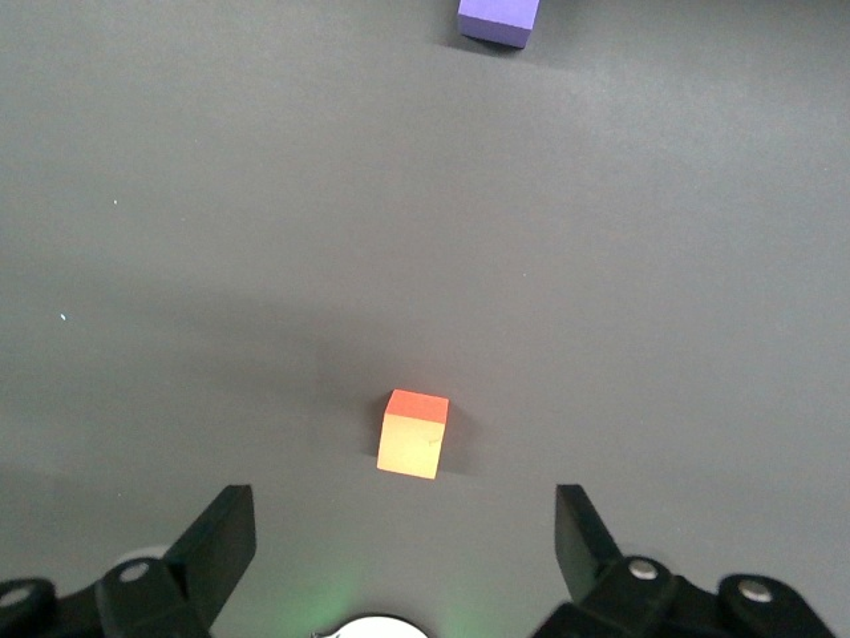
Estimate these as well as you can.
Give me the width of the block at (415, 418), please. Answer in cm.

Probably around 5.8cm.

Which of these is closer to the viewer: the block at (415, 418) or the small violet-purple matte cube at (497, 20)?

That's the small violet-purple matte cube.

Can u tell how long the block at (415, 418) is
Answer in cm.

Probably 8.3cm.

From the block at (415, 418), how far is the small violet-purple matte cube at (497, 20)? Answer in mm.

Just about 352mm.

